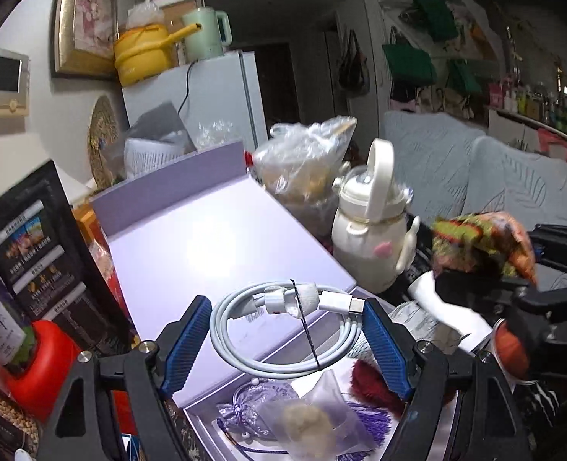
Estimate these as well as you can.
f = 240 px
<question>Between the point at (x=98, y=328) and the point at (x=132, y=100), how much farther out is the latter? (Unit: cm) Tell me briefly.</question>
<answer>The point at (x=132, y=100) is farther by 42.9 centimeters.</answer>
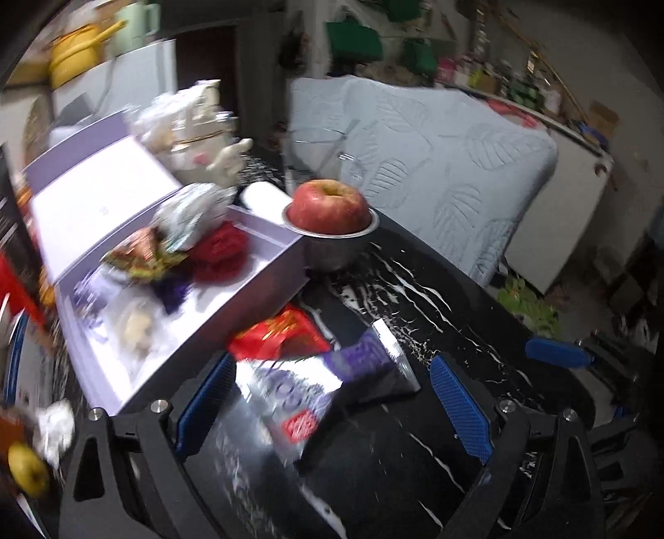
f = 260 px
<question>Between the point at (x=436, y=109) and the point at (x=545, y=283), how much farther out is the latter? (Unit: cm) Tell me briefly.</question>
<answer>The point at (x=545, y=283) is farther by 76.8 centimeters.</answer>
